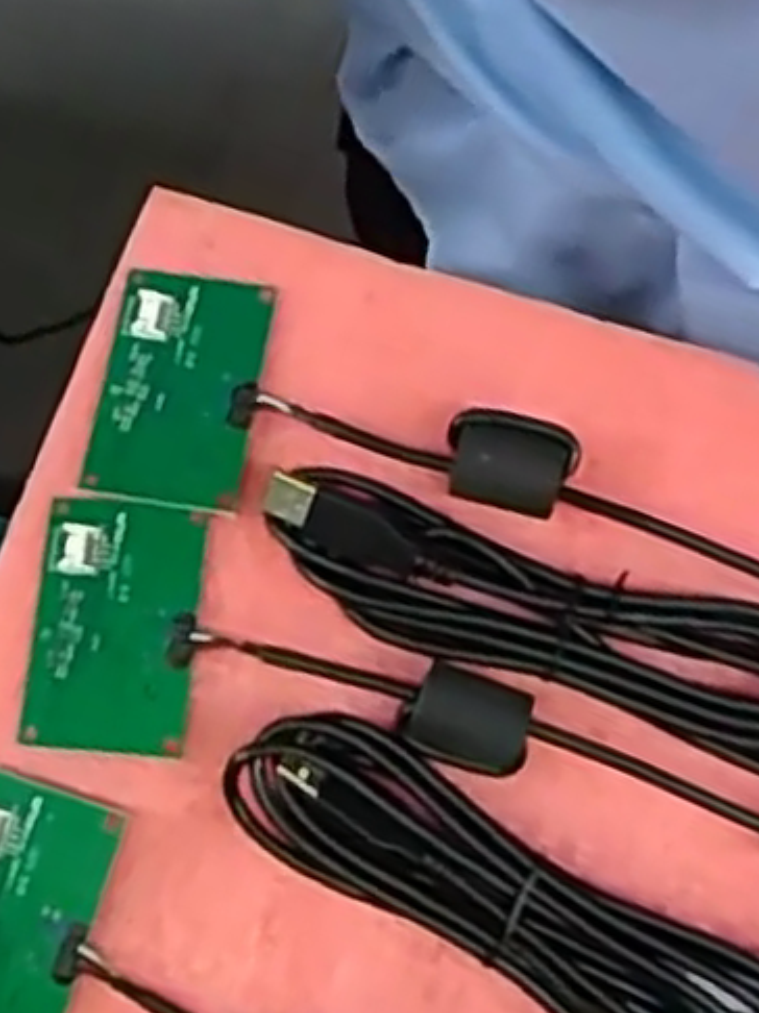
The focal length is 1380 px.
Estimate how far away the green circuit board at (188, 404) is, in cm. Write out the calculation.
Opposite edges: (200, 276), (155, 502)
Real size ≈ 6.6 cm
Size in the image = √((200 − 155)² + (502 − 276)²) = 230 px
Distance = focal length × real size / size in the image = 1380 × 6.6 / 230 = 39.6 cm
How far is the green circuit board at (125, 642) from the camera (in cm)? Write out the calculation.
Opposite edges: (128, 500), (99, 752)
Real size ≈ 7.0 cm
Size in the image = √((128 − 99)² + (752 − 500)²) = 254 px
Distance = focal length × real size / size in the image = 1380 × 7.0 / 254 = 38.0 cm
